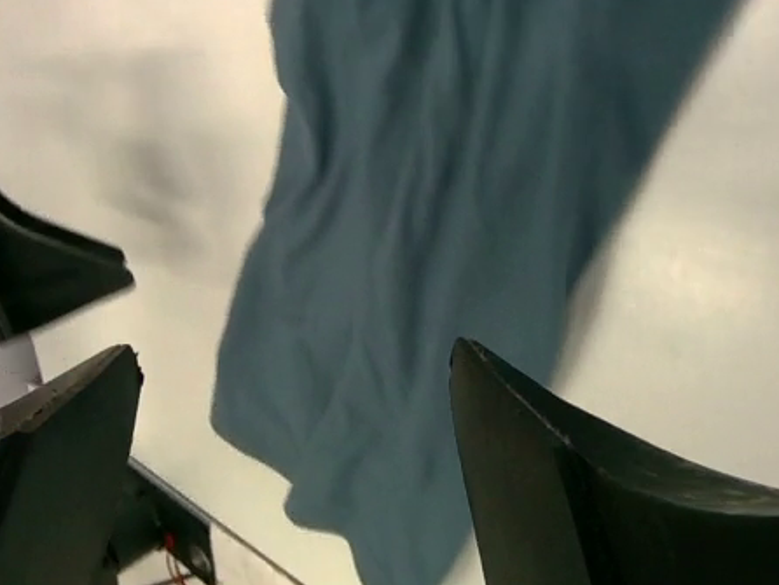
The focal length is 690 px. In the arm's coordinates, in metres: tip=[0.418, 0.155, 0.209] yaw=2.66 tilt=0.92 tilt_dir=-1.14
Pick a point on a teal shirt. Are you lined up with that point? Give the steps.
Teal shirt: pixel (454, 156)
Going straight down, the gripper lands at: (637, 199)
Gap right in the image ~ -0.073 m
Gap up in the image ~ 0.009 m
Image right, in the arm's axes = (cos(yaw), sin(yaw)) = (cos(2.66), sin(2.66)) = (-0.886, 0.463)
Image up, in the arm's axes = (-sin(yaw), cos(yaw)) = (-0.463, -0.886)
Move = gap right * image right + gap up * image up = -0.073 * (-0.886, 0.463) + 0.009 * (-0.463, -0.886) = (0.061, -0.042) m
New position = tip + move = (0.418, 0.155) + (0.061, -0.042) = (0.479, 0.113) m
Distance to move = sqrt(0.061**2 + (-0.042)**2) = 0.074 m
Lined up (within 0.02 m)? 0.074 >= 0.02, so no
